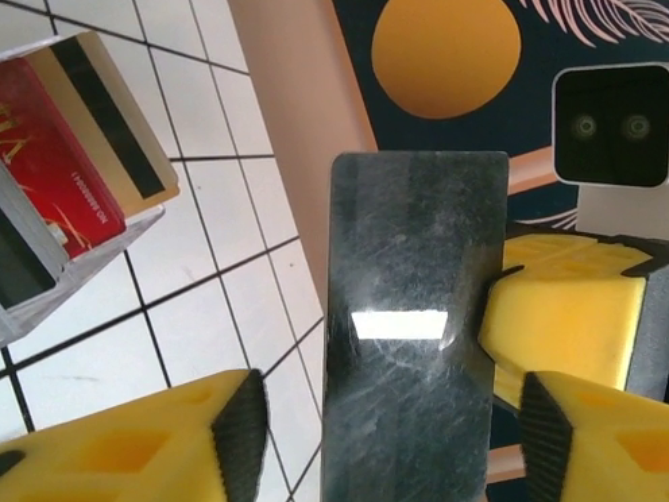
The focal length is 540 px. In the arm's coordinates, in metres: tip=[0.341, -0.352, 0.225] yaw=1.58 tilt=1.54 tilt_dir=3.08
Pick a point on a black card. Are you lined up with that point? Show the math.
Black card: at (416, 305)
Spot straight below the gripper: left of the picture
Offset right in the picture ≈ 0.002 m
Offset up in the picture ≈ 0.024 m
Picture right, in the arm's axes = (cos(yaw), sin(yaw)) = (cos(1.58), sin(1.58)) = (-0.009, 1.000)
Picture up, in the arm's axes = (-sin(yaw), cos(yaw)) = (-1.000, -0.009)
Move = offset right × picture right + offset up × picture up = 0.002 × (-0.009, 1.000) + 0.024 × (-1.000, -0.009) = (-0.024, 0.002) m
Target = tip + move = (0.341, -0.352) + (-0.024, 0.002) = (0.317, -0.350) m
Distance to move = √((-0.024)² + 0.002²) = 0.024 m
Lined up (within 0.02 m)? 0.024 ≥ 0.02, so no
